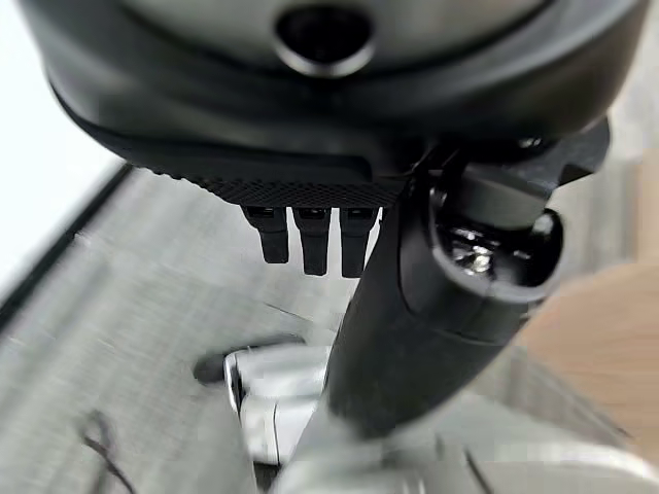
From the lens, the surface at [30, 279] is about 48.5 cm away.
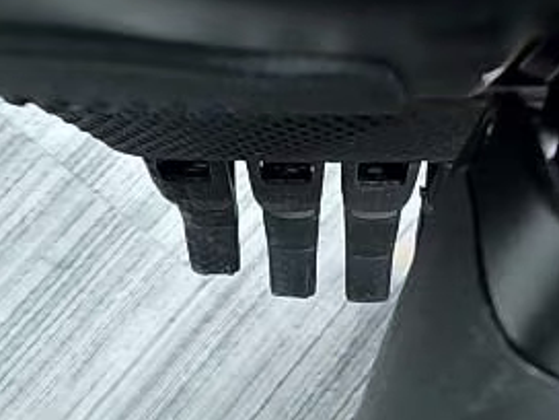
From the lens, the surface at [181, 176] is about 14.4 cm away.
